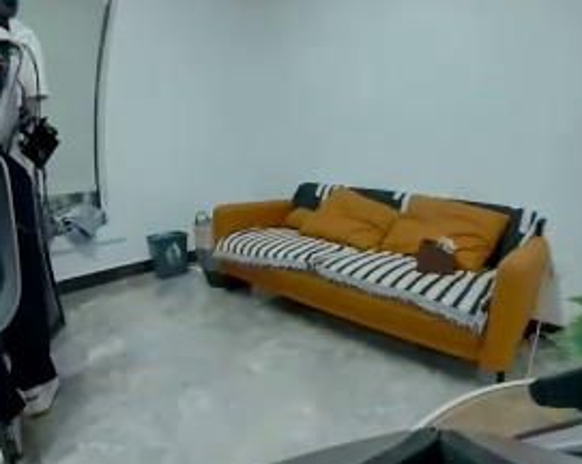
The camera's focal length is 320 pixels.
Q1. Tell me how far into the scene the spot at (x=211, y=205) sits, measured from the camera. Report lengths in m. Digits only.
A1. 3.018

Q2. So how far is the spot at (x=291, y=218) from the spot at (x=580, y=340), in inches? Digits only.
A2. 79.2

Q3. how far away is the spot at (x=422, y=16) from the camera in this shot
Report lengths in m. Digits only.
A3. 1.645

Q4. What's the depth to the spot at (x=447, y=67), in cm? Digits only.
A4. 156.2

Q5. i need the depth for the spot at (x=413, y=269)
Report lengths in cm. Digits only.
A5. 127.5

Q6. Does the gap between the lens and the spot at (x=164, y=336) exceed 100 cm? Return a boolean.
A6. true

